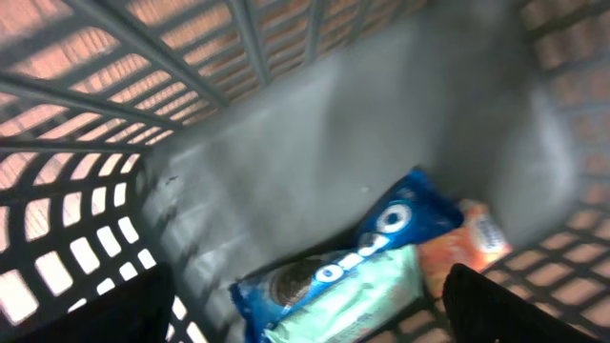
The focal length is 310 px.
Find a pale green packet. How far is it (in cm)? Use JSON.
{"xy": [379, 289], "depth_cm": 23.2}
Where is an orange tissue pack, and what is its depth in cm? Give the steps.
Location: (473, 246)
Opposite edges: (421, 267), (493, 222)
Size in pixels = sqrt((493 - 421)^2 + (267 - 222)^2) = 85 px
Physical size ≈ 7.0 cm
Distance = focal length * physical size / size in pixels = 310 * 7.0 / 85 = 25.5 cm
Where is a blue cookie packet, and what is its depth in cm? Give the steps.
Location: (412, 215)
Opposite edges: (242, 314), (440, 195)
Size in pixels = sqrt((440 - 242)^2 + (314 - 195)^2) = 231 px
Physical size ≈ 18.6 cm
Distance = focal length * physical size / size in pixels = 310 * 18.6 / 231 = 25.0 cm
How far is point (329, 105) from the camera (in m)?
0.258
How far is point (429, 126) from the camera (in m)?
0.267
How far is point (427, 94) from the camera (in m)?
0.264
